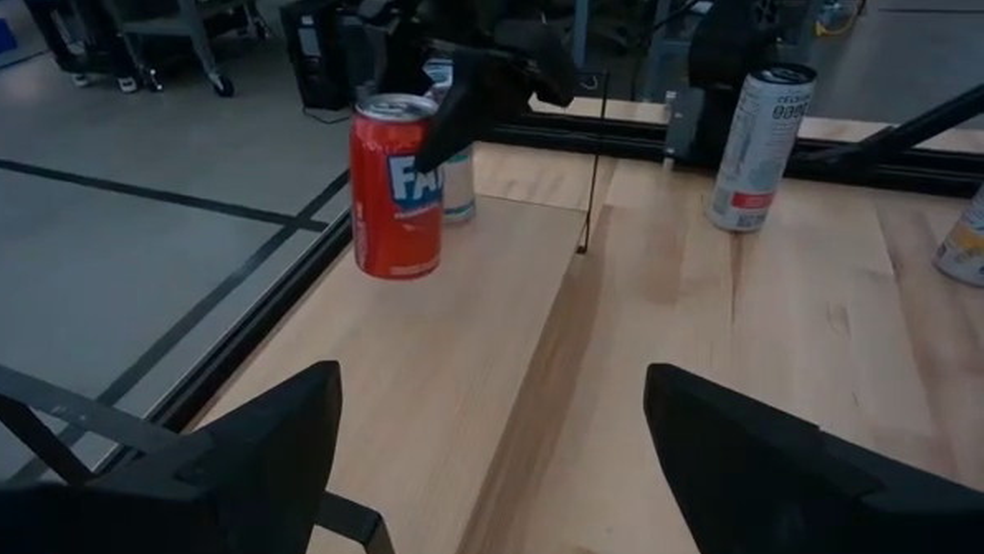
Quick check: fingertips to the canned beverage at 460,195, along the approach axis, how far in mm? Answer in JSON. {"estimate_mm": 408}
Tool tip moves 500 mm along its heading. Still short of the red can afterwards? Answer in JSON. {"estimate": false}
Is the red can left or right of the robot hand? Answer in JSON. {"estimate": "left"}
